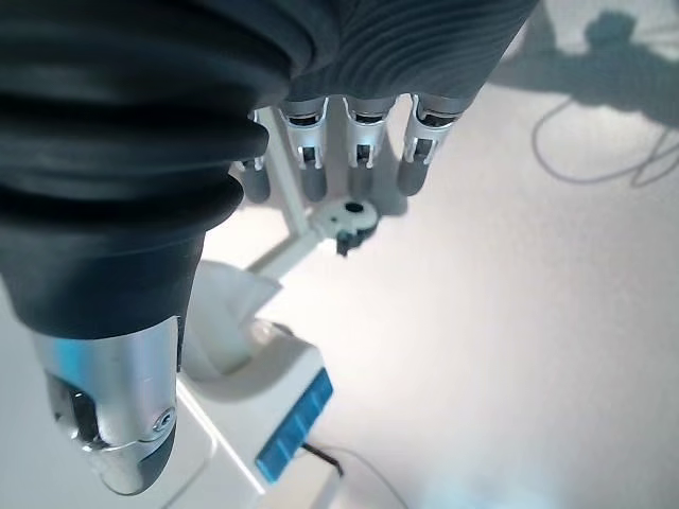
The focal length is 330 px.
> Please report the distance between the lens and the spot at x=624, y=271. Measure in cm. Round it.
Around 47 cm.
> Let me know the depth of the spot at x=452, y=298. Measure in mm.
Around 657 mm.
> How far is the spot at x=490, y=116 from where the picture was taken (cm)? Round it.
Around 44 cm.
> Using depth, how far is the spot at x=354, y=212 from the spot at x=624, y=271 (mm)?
Around 395 mm.
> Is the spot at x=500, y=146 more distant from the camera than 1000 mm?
No.
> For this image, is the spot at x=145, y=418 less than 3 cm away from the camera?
No.
